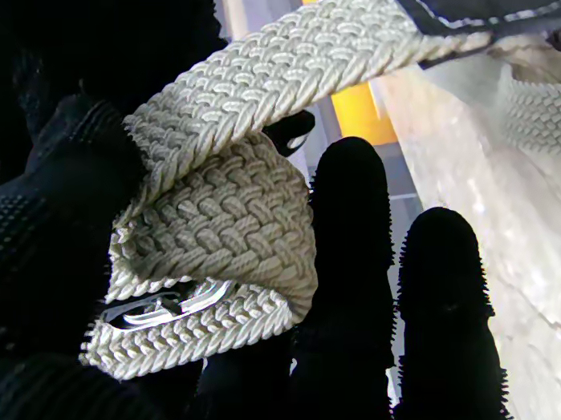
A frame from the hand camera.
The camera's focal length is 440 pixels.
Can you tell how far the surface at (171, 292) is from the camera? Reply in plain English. The z-distance from the camera to the surface at (171, 292) is 0.099 meters.
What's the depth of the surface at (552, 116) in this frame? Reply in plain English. Measured from the camera, the surface at (552, 116) is 0.216 meters away.
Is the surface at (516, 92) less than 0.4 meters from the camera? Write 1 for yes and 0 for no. 1
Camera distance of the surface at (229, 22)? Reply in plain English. From the viewpoint of this photo, the surface at (229, 22) is 0.636 meters away.
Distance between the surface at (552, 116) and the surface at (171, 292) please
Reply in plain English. Straight-line distance, the surface at (552, 116) to the surface at (171, 292): 0.199 meters.
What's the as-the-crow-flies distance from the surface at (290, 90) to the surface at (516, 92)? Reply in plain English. The actual distance between the surface at (290, 90) and the surface at (516, 92) is close to 0.188 meters.
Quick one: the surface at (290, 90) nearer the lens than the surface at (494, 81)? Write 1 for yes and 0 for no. 1
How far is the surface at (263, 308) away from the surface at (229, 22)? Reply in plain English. In the real scene, the surface at (263, 308) and the surface at (229, 22) are separated by 0.617 meters, point to point.
